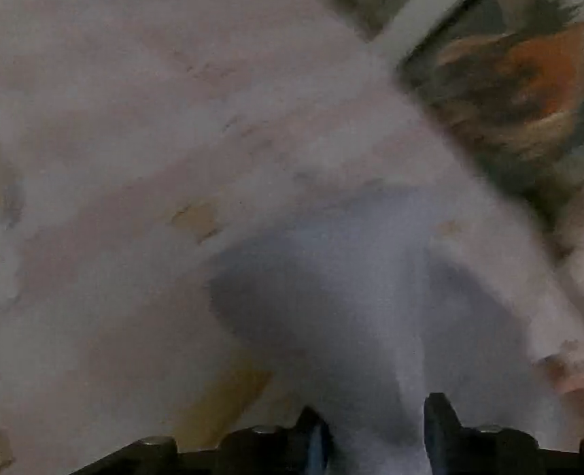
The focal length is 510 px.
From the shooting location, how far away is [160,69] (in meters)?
0.278

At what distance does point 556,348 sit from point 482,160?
0.179 m

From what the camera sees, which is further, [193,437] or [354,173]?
[354,173]

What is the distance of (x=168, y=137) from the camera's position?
0.251m

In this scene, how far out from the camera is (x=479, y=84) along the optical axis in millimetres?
422

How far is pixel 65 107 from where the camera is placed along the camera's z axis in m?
0.224

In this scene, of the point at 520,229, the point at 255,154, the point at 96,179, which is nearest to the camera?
the point at 96,179

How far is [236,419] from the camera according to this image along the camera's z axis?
0.183 m

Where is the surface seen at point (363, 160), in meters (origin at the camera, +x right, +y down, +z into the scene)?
(0.047, -0.052, 0.340)

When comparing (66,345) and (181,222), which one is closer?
(66,345)

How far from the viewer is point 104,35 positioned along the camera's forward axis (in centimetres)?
26.9

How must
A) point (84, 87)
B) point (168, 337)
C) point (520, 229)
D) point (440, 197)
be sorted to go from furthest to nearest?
point (520, 229), point (440, 197), point (84, 87), point (168, 337)

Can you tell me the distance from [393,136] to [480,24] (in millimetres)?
151

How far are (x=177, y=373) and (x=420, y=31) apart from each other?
40.5 centimetres

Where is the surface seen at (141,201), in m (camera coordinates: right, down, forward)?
(-0.067, -0.017, 0.219)

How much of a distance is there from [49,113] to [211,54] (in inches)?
5.11

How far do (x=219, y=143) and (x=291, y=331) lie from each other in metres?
0.165

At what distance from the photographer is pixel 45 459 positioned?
137mm

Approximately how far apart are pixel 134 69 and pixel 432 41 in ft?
0.985

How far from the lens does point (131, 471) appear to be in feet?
0.274

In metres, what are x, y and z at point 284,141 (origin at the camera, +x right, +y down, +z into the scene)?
(-0.005, -0.058, 0.303)

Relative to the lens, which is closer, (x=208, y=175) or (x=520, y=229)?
(x=208, y=175)

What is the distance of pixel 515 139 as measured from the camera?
1.346ft
